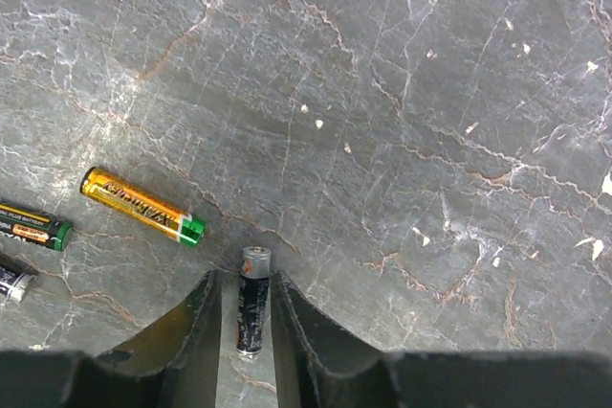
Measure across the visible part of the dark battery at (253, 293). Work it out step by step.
True span ~ 4.3 cm
Edges: (249, 355), (257, 246)
Span in pixels = sqrt((257 - 249)**2 + (355 - 246)**2) = 109 px
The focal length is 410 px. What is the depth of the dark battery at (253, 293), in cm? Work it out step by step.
Depth = focal length * true span / span in pixels = 410 * 4.3 / 109 = 16.2 cm
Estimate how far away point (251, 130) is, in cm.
14.2
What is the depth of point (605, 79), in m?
0.148
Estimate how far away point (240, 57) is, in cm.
13.7
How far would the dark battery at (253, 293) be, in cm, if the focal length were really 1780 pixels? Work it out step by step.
Depth = focal length * true span / span in pixels = 1780 * 4.3 / 109 = 70.2 cm
